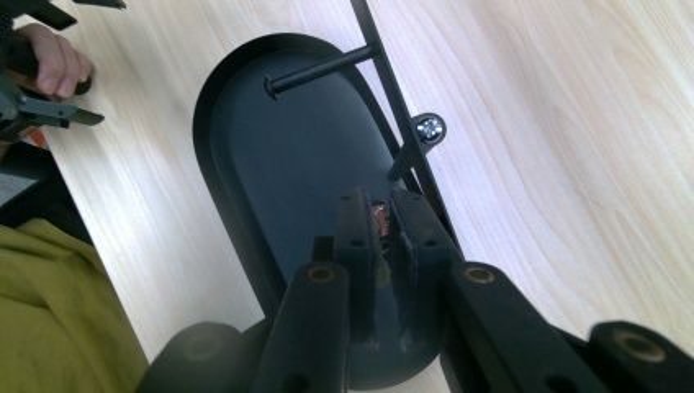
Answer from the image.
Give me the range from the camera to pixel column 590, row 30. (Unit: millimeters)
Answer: 295 mm
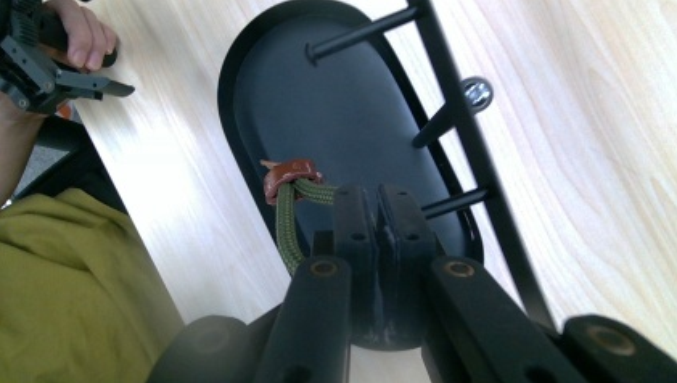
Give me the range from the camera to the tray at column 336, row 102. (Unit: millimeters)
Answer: 301 mm
